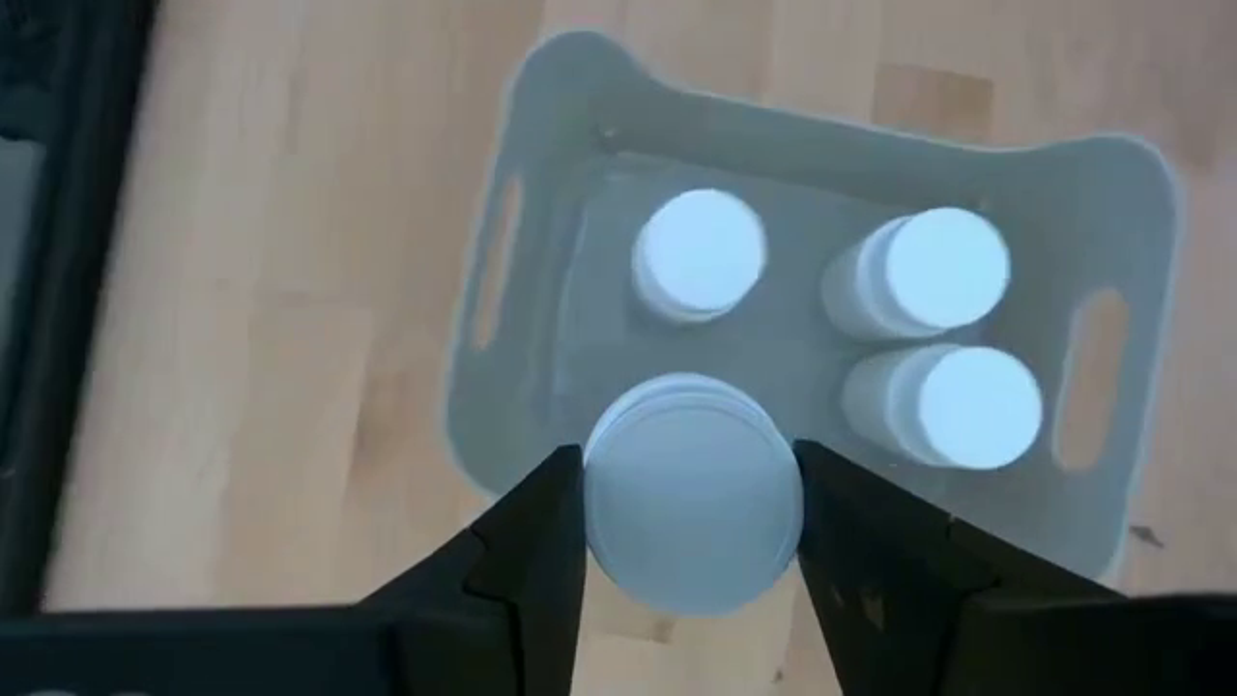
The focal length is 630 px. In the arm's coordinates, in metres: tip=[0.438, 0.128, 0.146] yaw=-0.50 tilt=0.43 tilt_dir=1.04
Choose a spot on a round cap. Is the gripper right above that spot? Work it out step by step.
Round cap: at (690, 464)
Going straight down, the gripper lands at: (681, 463)
Error right in the picture ~ 0.001 m
Error up in the picture ~ 0.000 m
Picture right, in the arm's axes = (cos(yaw), sin(yaw)) = (cos(-0.50), sin(-0.50)) = (0.878, -0.479)
Picture up, in the arm's axes = (-sin(yaw), cos(yaw)) = (0.479, 0.878)
Move = error right * picture right + error up * picture up = 0.001 * (0.878, -0.479) + 0.000 * (0.479, 0.878) = (0.001, 0.000) m
Target = tip + move = (0.438, 0.128) + (0.001, 0.000) = (0.439, 0.128) m
Distance to move = sqrt(0.001**2 + 0.000**2) = 0.001 m
Lined up (within 0.02 m)? 0.001 < 0.02, so yes
